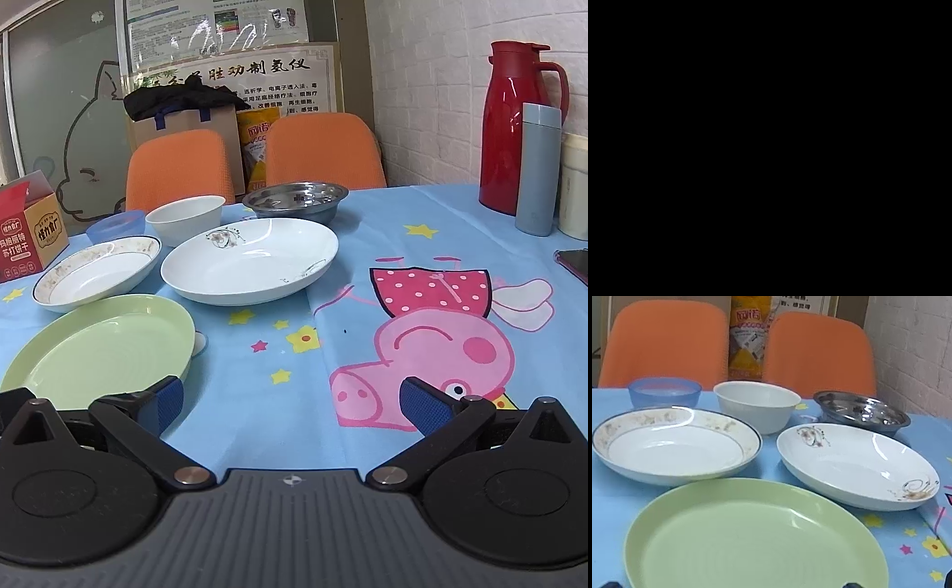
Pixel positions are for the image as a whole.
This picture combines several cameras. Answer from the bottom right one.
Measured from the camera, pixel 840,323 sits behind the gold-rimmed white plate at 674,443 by 69.7cm.
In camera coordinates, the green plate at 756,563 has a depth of 24.0cm.
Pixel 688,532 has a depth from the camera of 25.7cm.
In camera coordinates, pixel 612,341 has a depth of 92.9cm.
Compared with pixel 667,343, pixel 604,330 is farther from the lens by 35.5cm.
